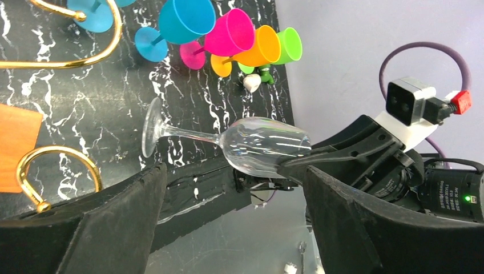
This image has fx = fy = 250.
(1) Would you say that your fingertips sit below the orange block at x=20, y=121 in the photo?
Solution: Yes.
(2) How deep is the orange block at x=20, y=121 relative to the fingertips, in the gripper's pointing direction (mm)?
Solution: 164 mm.
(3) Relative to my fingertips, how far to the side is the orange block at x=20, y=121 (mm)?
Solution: 312 mm to the left.
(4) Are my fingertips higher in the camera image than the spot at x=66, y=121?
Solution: No.
